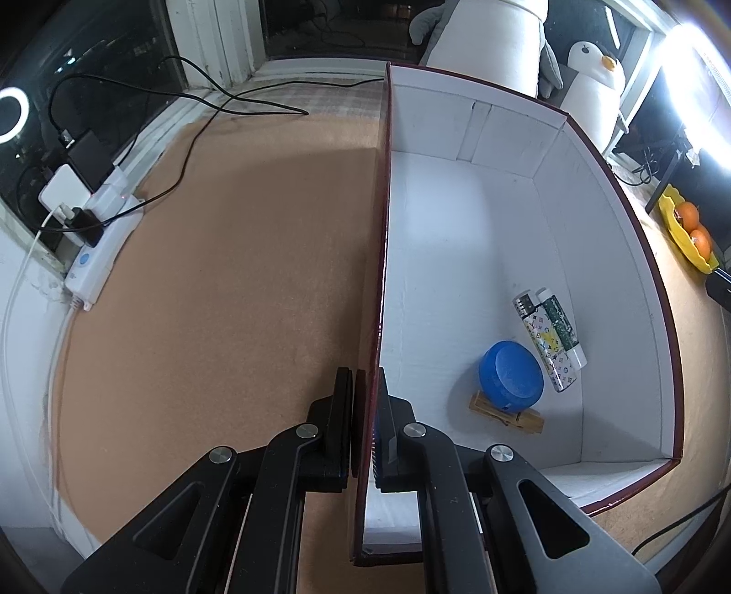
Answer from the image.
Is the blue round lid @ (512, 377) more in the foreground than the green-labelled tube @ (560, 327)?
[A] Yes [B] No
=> A
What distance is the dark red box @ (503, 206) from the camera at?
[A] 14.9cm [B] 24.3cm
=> B
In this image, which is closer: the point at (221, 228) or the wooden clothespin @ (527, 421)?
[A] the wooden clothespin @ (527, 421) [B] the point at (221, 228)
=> A
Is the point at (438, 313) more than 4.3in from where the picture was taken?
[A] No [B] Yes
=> B
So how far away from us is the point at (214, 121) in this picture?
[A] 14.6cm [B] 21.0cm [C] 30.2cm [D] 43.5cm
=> C
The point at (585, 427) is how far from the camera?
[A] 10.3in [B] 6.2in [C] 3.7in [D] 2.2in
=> B
